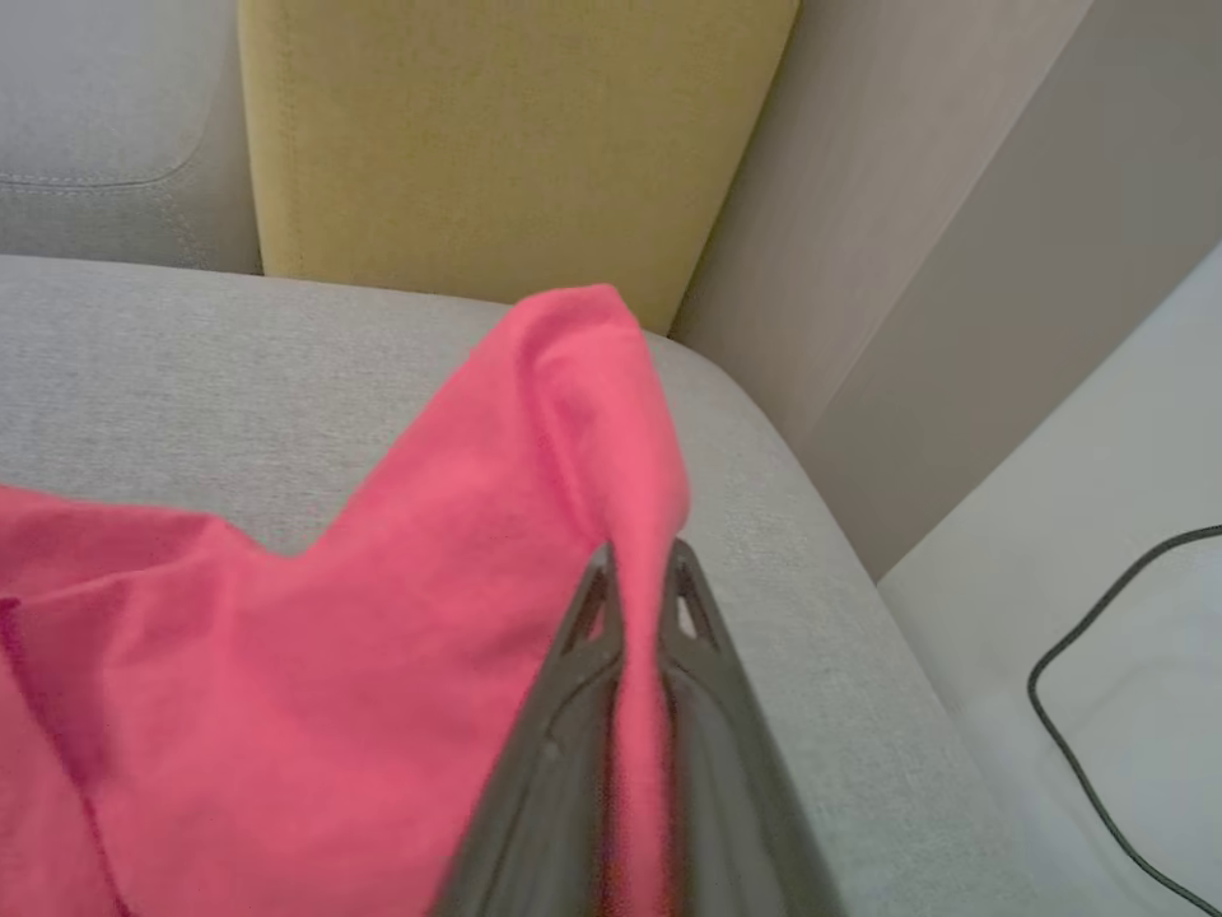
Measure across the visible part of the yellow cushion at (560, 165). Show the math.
Actual span ≈ 30.9 cm
Opposite edges: (252, 165), (735, 165)
Span in pixels = 735 - 252 = 483 px
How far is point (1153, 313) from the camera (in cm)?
44.3
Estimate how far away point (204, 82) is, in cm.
47.9
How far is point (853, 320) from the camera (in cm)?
38.5
